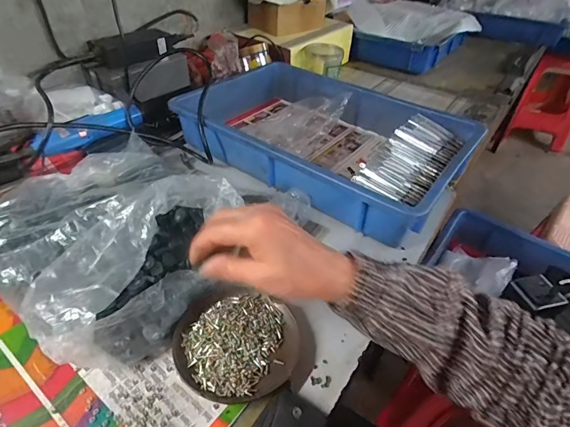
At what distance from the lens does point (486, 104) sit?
2.989 ft

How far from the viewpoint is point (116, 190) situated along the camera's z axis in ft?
1.435

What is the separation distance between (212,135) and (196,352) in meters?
0.348

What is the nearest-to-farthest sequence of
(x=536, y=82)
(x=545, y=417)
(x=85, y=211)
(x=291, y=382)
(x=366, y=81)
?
1. (x=545, y=417)
2. (x=291, y=382)
3. (x=85, y=211)
4. (x=366, y=81)
5. (x=536, y=82)

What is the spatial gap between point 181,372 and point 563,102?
2.772m

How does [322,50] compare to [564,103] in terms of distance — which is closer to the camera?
[322,50]

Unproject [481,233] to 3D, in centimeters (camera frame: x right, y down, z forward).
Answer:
(36.4, 3.6, 66.2)

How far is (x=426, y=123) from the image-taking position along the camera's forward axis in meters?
0.578

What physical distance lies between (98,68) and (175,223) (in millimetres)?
374

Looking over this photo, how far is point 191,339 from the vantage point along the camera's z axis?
33.3 cm

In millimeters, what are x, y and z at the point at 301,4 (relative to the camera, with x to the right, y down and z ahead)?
(37, -472, 809)

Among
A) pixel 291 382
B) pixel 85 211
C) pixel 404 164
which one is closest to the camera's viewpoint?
pixel 291 382

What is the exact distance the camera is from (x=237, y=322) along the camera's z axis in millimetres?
348

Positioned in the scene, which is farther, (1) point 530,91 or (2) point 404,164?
(1) point 530,91

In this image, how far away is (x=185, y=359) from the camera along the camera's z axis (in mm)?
318

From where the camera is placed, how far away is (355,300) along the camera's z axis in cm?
27.9

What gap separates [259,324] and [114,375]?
0.137m

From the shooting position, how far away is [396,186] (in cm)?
48.8

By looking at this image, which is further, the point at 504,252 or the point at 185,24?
the point at 185,24

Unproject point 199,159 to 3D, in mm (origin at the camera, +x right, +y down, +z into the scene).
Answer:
(-140, -89, 591)

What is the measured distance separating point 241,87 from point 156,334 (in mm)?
523

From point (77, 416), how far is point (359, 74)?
0.939 m

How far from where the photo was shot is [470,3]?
1452mm
